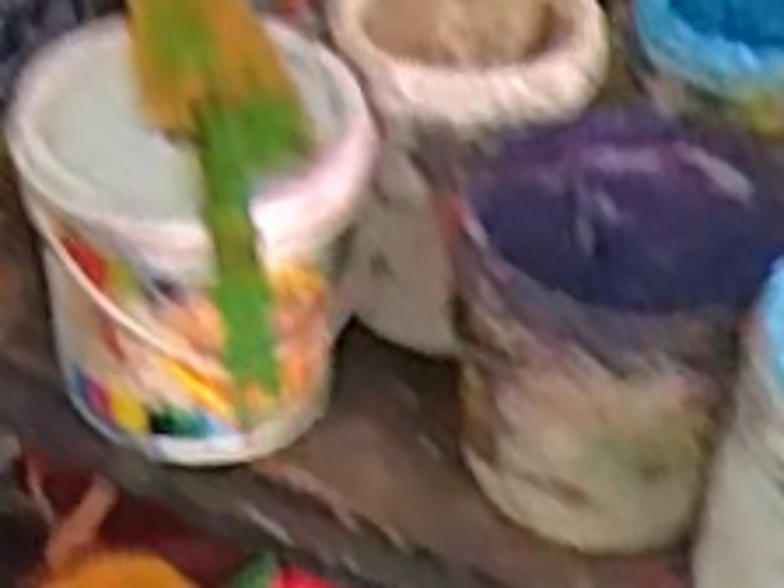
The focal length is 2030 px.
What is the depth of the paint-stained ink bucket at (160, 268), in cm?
80.2
